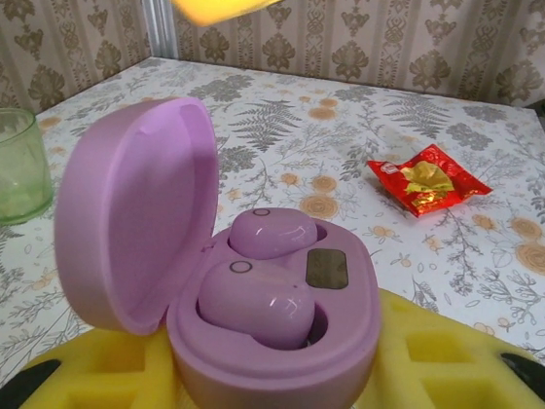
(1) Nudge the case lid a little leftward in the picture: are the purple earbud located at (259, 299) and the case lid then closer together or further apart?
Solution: Further apart
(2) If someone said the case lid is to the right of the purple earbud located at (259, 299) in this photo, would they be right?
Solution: No
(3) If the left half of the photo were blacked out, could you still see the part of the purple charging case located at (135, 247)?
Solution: No
